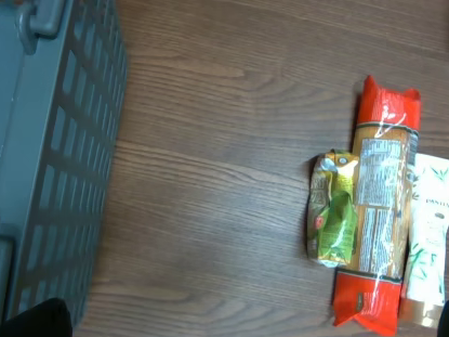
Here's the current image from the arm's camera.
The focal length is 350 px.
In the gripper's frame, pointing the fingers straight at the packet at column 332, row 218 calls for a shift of 9.2 cm right and 12.5 cm down.
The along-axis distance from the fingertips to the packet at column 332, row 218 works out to 26.9 cm.
